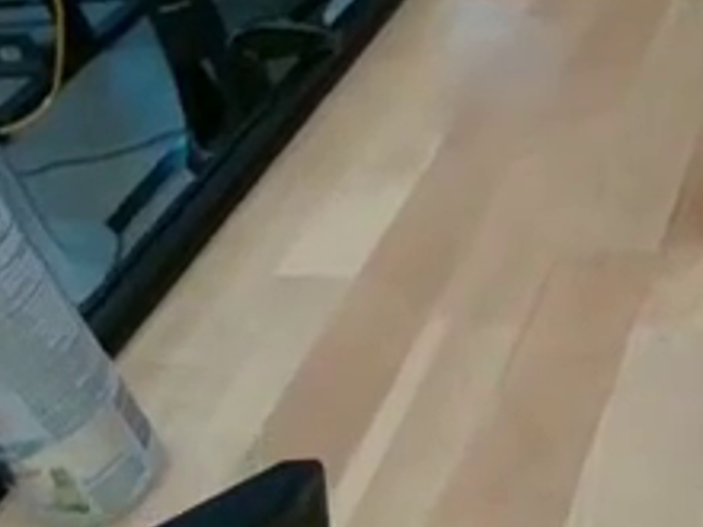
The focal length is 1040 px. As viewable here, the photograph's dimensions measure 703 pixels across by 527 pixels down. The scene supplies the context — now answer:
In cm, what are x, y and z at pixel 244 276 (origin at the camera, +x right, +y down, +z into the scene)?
(-5.1, 0.7, 53.4)

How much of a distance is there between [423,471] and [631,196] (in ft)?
0.60

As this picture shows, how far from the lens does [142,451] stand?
0.42 m

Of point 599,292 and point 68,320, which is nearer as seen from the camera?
point 68,320

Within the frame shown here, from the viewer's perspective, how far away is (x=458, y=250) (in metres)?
0.49

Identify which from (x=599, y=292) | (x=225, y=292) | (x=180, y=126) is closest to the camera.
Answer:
(x=599, y=292)

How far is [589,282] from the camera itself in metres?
0.45

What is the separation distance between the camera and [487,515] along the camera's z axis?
1.201 feet

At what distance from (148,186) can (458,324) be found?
2.13 metres

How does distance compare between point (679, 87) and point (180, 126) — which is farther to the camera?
point (180, 126)

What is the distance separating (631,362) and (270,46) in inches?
14.36

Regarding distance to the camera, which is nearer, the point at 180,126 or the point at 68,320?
the point at 68,320

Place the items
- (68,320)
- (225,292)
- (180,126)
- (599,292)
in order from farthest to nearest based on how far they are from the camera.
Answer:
1. (180,126)
2. (225,292)
3. (599,292)
4. (68,320)

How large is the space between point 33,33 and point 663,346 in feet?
10.22

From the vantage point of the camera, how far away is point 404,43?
0.69 meters

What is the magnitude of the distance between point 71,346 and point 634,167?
0.28 metres

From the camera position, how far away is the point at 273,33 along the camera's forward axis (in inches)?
26.59

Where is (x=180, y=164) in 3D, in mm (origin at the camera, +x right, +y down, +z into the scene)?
(-387, -228, 2550)

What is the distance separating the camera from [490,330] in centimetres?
44.4

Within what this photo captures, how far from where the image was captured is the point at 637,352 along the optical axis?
0.41m

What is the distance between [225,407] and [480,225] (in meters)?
0.15

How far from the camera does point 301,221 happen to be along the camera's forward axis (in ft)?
1.82

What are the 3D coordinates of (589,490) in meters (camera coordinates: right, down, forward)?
(0.086, 0.082, 0.360)
